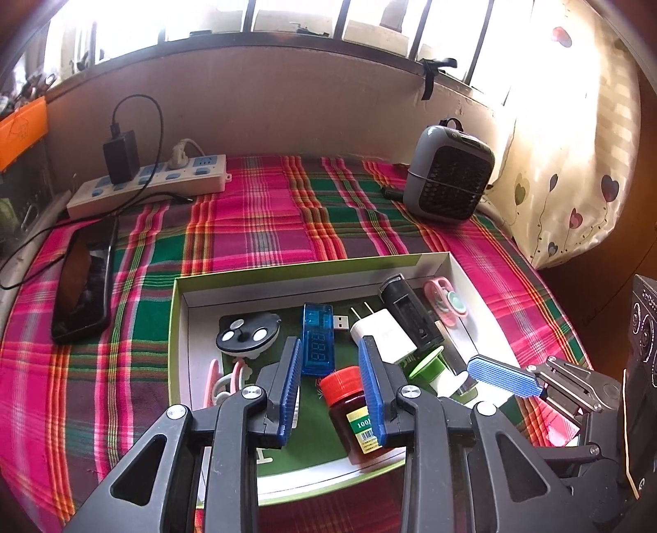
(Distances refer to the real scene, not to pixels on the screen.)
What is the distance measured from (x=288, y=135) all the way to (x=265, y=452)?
426 mm

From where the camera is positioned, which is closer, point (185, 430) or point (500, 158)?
point (185, 430)

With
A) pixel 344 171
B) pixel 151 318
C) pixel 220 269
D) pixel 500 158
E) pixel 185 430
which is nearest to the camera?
pixel 185 430

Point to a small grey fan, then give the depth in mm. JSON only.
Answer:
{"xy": [448, 174], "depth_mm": 278}

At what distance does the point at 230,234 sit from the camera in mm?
244

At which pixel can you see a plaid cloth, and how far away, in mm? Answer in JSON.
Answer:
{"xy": [255, 222], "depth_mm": 264}

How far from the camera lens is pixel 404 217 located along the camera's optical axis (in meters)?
0.330

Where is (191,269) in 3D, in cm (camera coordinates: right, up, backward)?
(-12.3, 0.8, -20.6)

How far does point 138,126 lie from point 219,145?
5.98 inches

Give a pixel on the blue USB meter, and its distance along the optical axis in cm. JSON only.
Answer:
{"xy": [317, 338], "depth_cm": 16.9}

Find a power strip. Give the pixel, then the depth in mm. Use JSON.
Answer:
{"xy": [153, 187], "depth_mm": 251}

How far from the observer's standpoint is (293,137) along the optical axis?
377mm

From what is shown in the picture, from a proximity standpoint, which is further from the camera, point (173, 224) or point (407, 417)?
point (173, 224)

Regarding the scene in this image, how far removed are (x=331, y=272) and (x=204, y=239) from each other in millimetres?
136

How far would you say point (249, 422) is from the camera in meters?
0.067

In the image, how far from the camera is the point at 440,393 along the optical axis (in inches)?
5.90

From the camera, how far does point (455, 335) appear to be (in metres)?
0.208

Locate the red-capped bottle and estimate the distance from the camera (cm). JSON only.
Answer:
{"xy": [352, 410], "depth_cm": 12.4}

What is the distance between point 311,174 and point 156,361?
12.90 inches

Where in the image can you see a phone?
[82, 283]

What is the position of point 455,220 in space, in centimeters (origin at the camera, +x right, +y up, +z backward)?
(18.6, 8.5, -32.8)

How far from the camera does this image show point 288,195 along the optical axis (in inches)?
12.30

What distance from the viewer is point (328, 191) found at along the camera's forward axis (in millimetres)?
336
